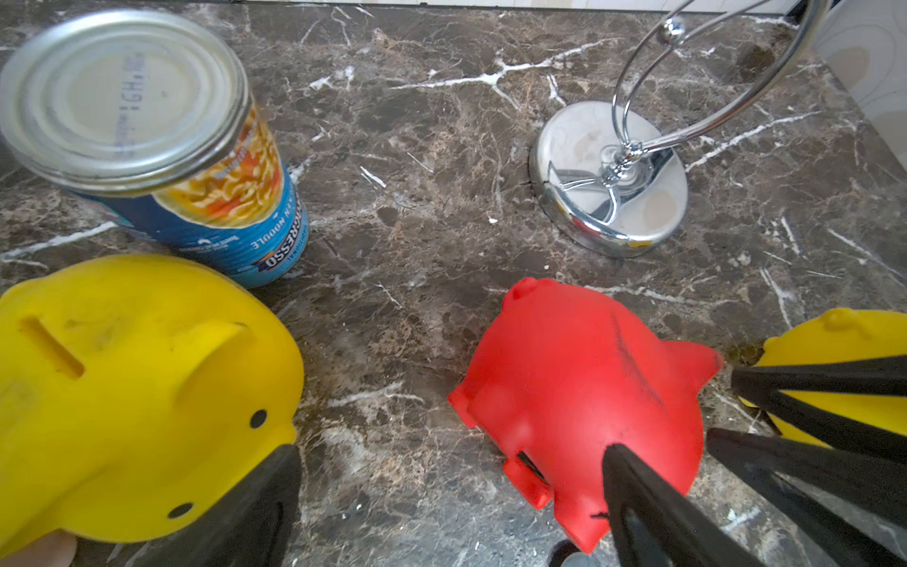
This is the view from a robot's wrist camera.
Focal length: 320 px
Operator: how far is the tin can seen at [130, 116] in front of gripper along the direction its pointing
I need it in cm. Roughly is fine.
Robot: approximately 8 cm
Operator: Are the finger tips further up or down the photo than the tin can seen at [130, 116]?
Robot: down
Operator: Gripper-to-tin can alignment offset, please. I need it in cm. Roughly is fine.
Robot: 12 cm left / 9 cm up
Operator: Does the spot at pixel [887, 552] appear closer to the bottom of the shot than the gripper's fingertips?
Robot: yes
